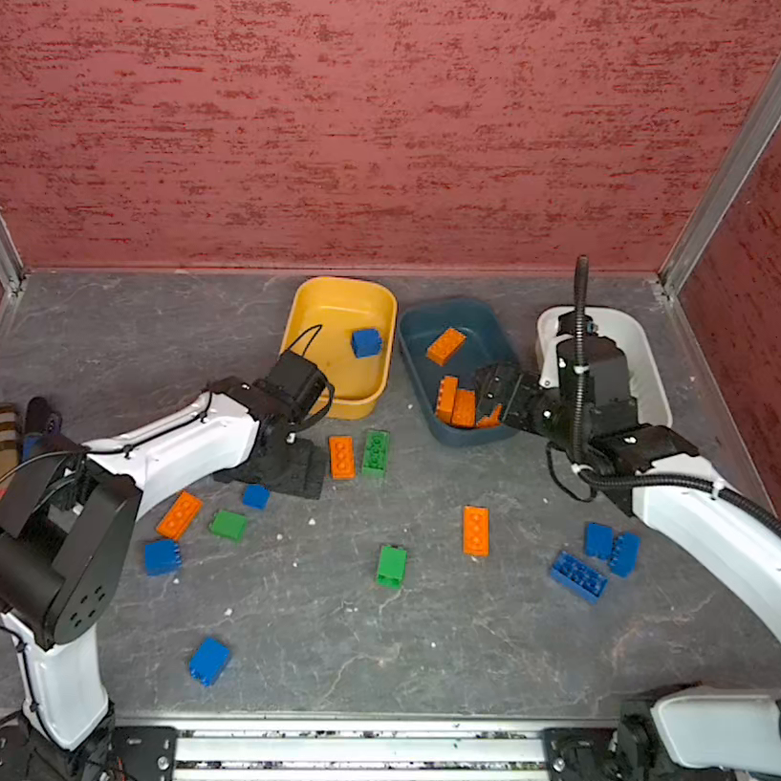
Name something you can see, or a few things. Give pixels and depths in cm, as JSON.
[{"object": "green lego upside down", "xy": [378, 443], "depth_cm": 100.3}, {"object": "blue lego pair", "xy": [620, 551], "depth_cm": 89.7}, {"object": "orange lego stacked centre", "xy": [448, 384], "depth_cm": 104.8}, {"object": "orange lego", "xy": [181, 515], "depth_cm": 93.9}, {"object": "blue lego", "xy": [209, 657], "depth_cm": 83.3}, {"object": "blue lego", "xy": [162, 556], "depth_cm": 88.9}]
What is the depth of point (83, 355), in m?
1.122
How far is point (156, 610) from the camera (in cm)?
86.7
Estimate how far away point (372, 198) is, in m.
1.141
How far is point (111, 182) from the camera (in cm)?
112.3
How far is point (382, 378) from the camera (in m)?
1.020
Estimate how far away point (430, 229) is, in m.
1.194
